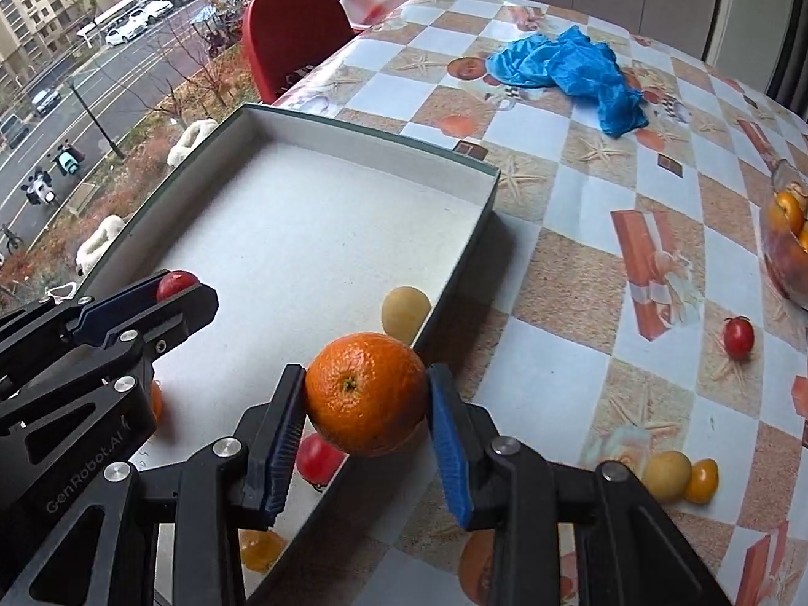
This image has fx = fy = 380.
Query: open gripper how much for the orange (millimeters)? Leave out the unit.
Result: 35
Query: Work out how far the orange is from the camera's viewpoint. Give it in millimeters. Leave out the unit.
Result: 99
